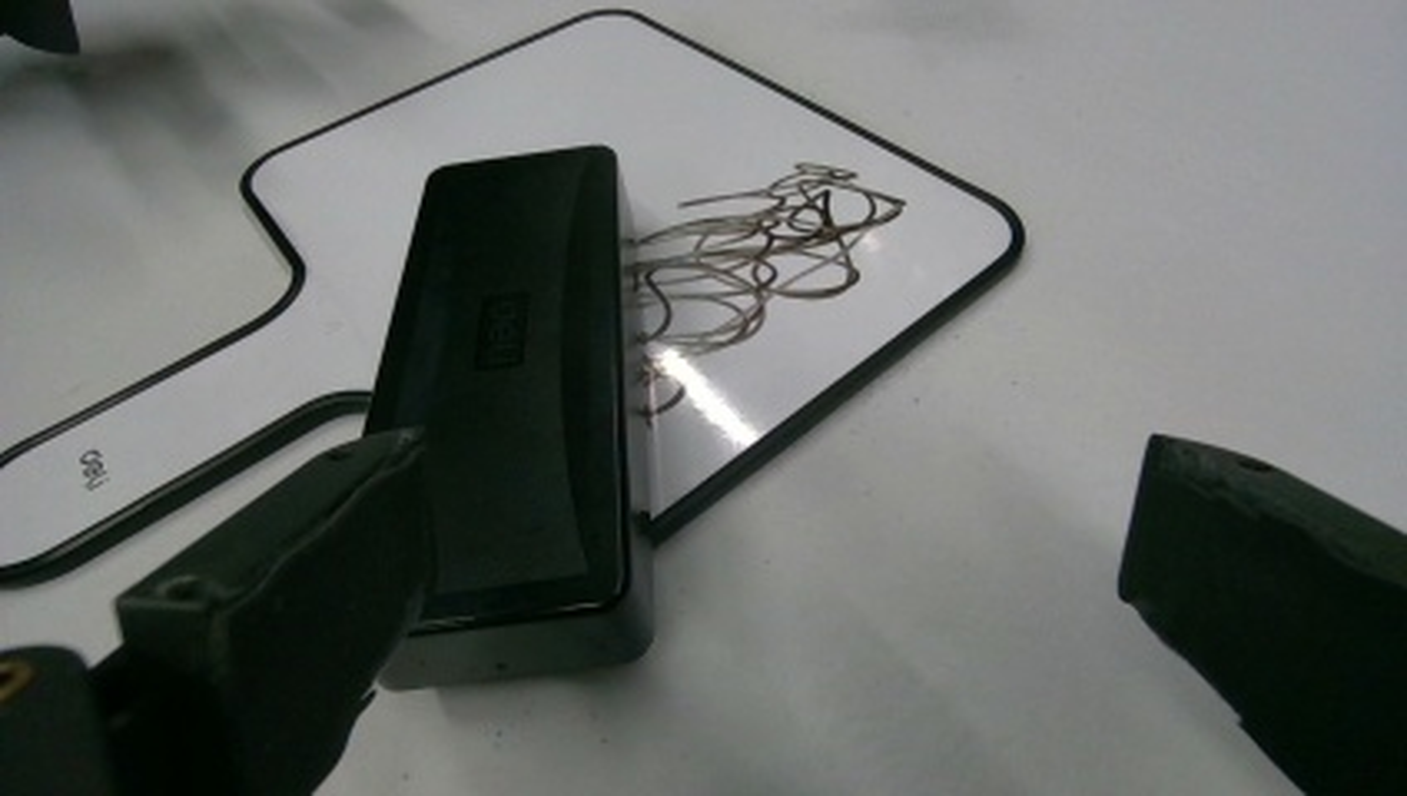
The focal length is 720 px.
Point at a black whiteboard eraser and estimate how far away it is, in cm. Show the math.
Pixel: (509, 369)
Edge pixels: (366, 426), (634, 409)
Span in pixels = sqrt((634 - 366)**2 + (426 - 409)**2) = 269 px
Physical span ~ 5.0 cm
Depth = focal length * physical span / span in pixels = 720 * 5.0 / 269 = 13.4 cm
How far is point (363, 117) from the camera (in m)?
0.26
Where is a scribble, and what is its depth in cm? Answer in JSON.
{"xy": [721, 263], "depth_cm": 19.6}
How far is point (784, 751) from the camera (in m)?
0.12
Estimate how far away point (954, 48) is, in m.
0.26
